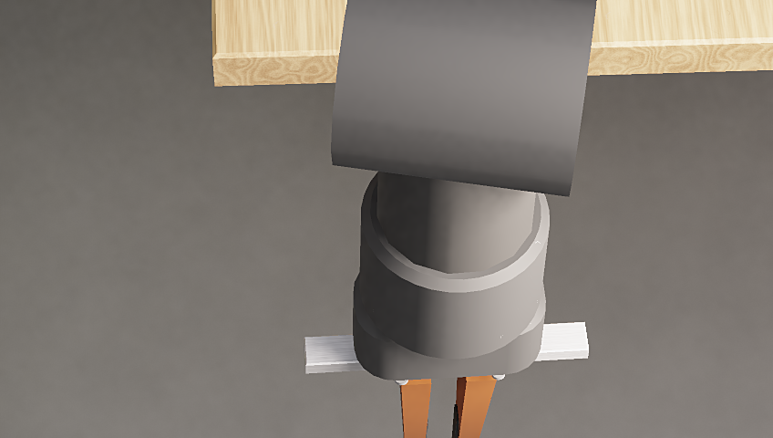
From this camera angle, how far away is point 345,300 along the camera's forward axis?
188.6 centimetres

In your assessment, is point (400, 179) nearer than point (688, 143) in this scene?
Yes

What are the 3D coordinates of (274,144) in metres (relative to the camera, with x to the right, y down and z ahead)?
(-0.085, -0.056, 1.947)

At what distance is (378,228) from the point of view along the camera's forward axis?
2.742 ft

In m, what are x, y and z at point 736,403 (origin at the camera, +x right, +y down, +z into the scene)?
(0.253, 0.133, 1.852)

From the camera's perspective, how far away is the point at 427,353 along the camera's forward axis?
0.855 meters

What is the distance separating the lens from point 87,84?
1969mm

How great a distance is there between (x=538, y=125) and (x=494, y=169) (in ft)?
0.072

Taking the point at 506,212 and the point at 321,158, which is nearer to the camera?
the point at 506,212

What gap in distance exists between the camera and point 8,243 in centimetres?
190.4

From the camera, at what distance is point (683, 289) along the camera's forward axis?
1895mm

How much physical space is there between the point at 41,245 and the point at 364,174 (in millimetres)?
247

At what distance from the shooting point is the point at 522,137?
2.481 feet

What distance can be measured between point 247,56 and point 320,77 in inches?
1.62

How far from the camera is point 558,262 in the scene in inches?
74.94

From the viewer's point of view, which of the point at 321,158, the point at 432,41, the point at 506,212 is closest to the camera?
the point at 432,41

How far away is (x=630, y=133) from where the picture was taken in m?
1.956

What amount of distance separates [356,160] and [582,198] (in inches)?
45.79

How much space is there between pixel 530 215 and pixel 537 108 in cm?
8.1

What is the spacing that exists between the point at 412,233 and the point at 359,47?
0.276ft

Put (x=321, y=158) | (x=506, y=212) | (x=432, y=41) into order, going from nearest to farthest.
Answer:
(x=432, y=41)
(x=506, y=212)
(x=321, y=158)

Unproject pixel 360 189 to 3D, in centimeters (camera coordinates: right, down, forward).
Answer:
(-2.0, -2.2, 193.0)

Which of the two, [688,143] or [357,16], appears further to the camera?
[688,143]
